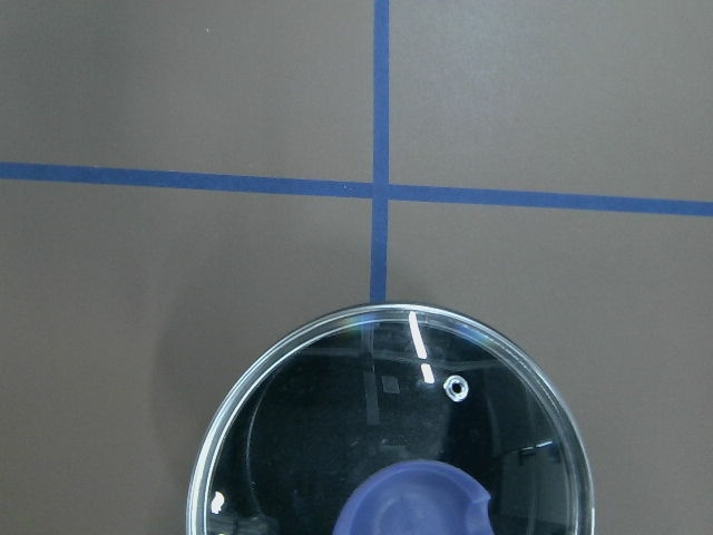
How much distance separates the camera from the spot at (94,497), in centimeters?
29.0 cm from the camera.
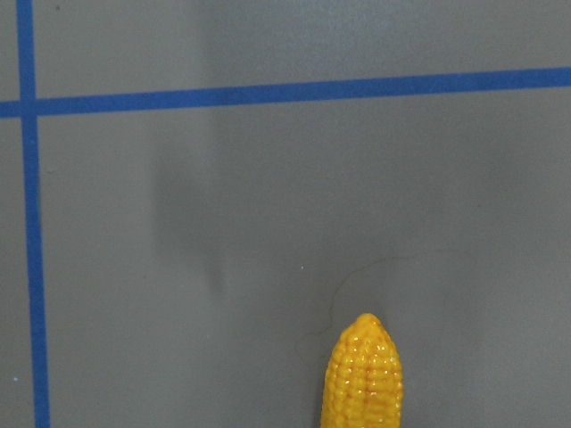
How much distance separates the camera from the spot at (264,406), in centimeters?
23.9 cm from the camera.
